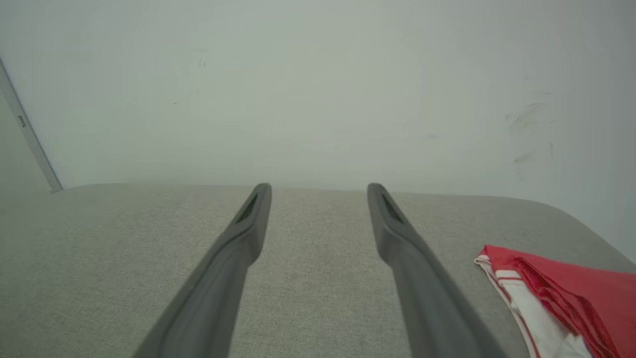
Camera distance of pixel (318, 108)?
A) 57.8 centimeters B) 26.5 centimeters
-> A
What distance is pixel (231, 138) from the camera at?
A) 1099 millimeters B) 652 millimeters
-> B
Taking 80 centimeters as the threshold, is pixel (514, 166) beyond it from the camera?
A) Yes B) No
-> B
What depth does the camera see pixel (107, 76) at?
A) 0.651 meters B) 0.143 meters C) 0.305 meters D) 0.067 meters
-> A
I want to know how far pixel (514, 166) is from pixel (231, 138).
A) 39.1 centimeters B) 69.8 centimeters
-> B
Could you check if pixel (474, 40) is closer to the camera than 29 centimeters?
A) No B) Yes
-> A
